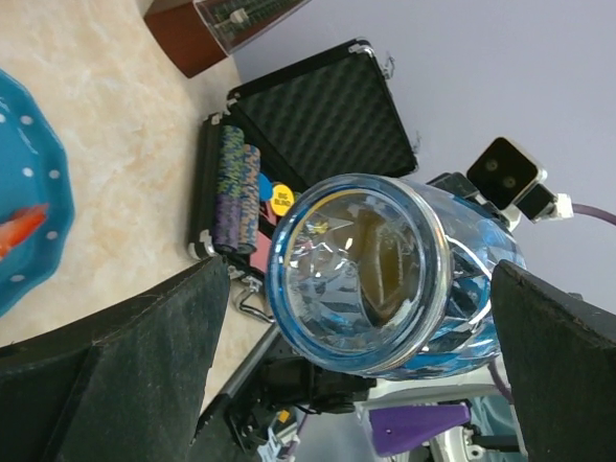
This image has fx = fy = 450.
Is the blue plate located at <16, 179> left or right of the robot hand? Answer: Pretty sure it's left.
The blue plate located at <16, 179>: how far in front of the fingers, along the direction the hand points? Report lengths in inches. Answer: Close to 6.0 inches.
